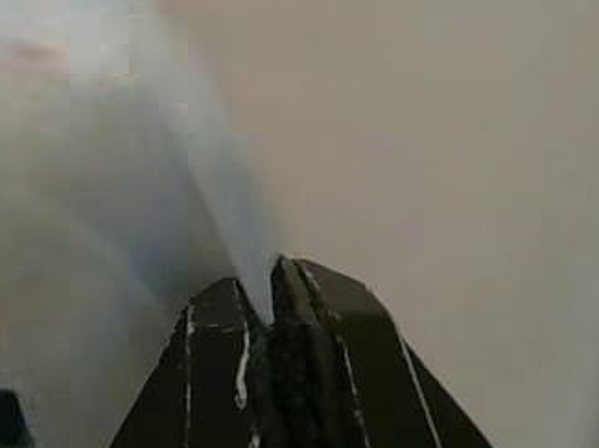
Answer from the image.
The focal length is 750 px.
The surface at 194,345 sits 7.4 centimeters from the camera.
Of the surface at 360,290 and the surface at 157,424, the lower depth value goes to the surface at 157,424.
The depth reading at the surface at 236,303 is 8.6 centimeters.
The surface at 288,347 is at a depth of 7.8 centimeters.
